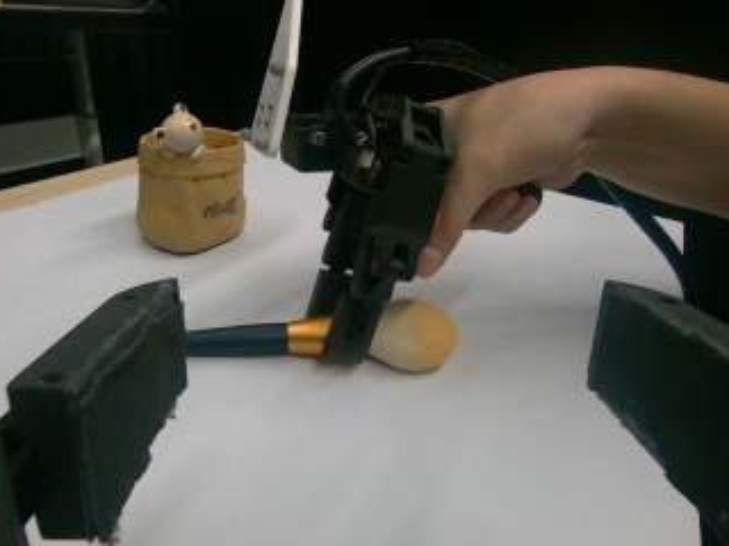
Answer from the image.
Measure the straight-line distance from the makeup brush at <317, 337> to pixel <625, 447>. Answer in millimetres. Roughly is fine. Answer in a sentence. That's roughly 169mm.
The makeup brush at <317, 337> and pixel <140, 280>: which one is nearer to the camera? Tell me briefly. the makeup brush at <317, 337>
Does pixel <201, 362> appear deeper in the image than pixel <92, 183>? nope
